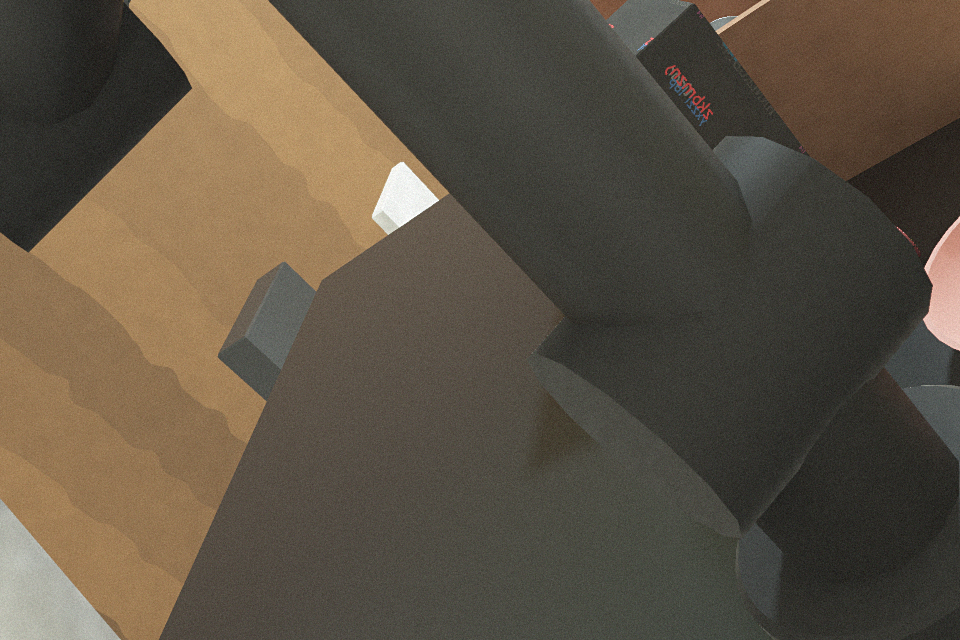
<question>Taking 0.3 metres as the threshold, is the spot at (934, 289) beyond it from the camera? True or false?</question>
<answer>True</answer>
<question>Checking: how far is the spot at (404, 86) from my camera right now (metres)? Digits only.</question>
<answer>0.343</answer>
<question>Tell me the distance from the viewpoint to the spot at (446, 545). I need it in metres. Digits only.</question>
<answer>0.718</answer>
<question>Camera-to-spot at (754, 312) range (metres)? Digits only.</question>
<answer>0.371</answer>
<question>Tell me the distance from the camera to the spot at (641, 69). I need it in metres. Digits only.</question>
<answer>0.371</answer>
